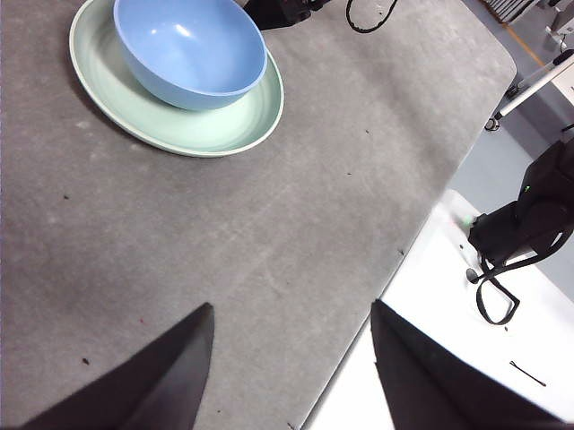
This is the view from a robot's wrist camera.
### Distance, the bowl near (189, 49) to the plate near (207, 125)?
90 mm

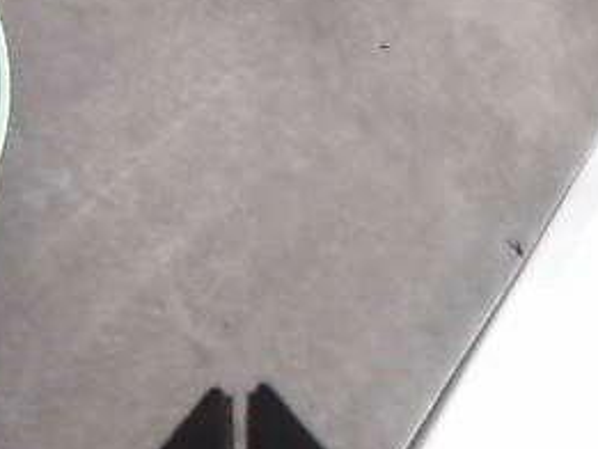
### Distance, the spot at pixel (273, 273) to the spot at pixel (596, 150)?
203 mm

